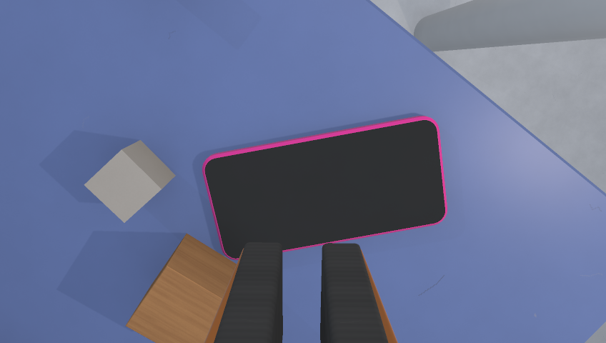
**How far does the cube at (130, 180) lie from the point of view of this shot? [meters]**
around 0.247 meters

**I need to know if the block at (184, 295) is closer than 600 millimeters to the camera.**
yes

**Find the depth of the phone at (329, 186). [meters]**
around 0.275 meters

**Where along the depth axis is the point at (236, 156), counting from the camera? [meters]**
around 0.268 meters

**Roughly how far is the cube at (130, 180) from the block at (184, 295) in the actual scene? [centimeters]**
around 7.3 centimeters

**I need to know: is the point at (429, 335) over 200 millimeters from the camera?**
yes

